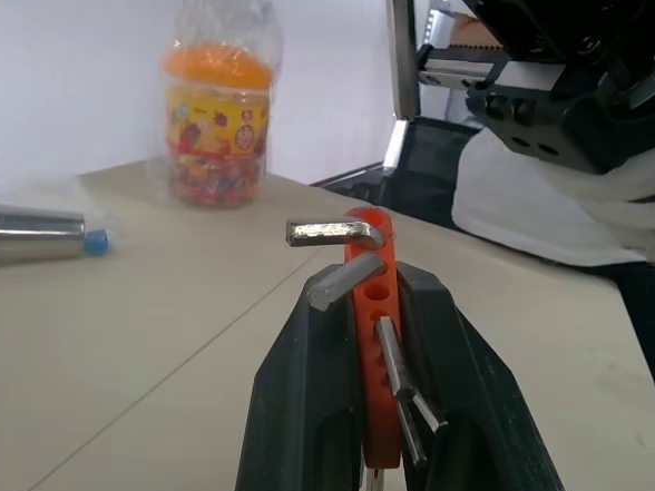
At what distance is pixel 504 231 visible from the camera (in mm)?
703

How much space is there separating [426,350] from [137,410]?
11.54 inches

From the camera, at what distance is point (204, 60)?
0.560 m

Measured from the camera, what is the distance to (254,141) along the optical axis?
626 mm

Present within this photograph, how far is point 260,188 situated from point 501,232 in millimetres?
398

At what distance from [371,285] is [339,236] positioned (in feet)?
0.035

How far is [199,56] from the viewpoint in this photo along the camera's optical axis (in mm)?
561

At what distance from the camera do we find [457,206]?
0.755 metres

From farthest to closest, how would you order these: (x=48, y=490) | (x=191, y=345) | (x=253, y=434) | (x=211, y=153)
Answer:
(x=211, y=153), (x=191, y=345), (x=48, y=490), (x=253, y=434)

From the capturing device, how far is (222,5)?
57.6cm

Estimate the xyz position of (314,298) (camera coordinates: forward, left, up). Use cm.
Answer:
(6.9, 0.2, -0.8)

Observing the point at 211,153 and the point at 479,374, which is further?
the point at 211,153

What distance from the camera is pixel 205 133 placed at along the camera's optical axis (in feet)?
1.912

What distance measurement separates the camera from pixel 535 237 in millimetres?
671

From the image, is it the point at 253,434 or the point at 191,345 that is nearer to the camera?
the point at 253,434

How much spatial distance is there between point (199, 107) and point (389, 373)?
57.1cm

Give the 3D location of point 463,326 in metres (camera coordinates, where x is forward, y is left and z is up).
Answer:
(0.069, -0.022, -0.013)

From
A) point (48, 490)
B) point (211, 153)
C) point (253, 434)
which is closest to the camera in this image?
point (253, 434)

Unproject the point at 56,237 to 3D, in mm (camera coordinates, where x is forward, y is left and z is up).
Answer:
(421, 264, 8)

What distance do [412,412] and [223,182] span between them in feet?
1.958

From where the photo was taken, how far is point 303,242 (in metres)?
0.075

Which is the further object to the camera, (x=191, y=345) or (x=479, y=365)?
(x=191, y=345)
